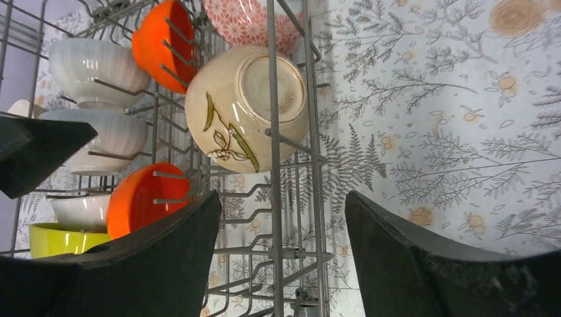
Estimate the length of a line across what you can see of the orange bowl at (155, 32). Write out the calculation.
Actual span ≈ 6.9 cm
Edges: (132, 50), (193, 45)
Span in the image = √((193 − 132)² + (50 − 45)²) = 61 px
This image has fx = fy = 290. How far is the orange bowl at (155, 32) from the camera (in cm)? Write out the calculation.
Depth = focal length × actual span ÷ span in the image = 290 × 6.9 ÷ 61 = 32.8 cm
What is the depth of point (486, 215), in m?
0.25
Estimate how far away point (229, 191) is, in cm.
37.3
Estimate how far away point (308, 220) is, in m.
0.32
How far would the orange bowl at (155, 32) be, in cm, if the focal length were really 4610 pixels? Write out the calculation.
Depth = focal length × actual span ÷ span in the image = 4610 × 6.9 ÷ 61 = 521.5 cm
